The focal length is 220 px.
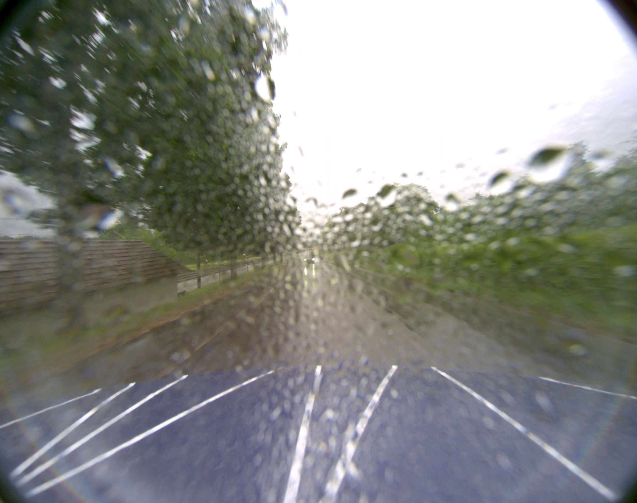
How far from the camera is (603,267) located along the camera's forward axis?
493 centimetres

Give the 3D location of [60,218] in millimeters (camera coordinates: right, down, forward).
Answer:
(-5271, -724, 4546)

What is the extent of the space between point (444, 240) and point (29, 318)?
2680cm

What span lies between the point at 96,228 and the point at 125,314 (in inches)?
267

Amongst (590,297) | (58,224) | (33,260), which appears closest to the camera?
(58,224)

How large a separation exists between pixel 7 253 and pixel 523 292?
16263 millimetres

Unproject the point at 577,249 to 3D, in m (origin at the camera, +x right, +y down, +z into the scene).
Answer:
(6.38, -0.12, 5.54)

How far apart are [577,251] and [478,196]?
25782 mm

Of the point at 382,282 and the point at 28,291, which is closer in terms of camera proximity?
the point at 28,291

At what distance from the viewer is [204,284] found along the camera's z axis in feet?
89.2

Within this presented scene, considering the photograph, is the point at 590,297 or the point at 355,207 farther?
the point at 355,207

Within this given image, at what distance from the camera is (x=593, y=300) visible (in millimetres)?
4754

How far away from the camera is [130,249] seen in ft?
39.7

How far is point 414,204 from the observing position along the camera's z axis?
3558 centimetres

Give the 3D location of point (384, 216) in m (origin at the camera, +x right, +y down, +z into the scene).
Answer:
(10.55, -6.05, 36.47)

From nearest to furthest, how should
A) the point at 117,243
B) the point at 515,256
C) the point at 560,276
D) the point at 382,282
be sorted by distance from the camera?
the point at 560,276
the point at 515,256
the point at 117,243
the point at 382,282

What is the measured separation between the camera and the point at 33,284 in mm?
6858

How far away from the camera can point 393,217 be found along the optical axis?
36.3 metres

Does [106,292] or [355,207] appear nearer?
[106,292]

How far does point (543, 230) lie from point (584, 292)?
38.4 feet

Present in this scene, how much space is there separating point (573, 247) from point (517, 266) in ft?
4.09

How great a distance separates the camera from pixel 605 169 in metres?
14.3

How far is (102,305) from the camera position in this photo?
28.2ft
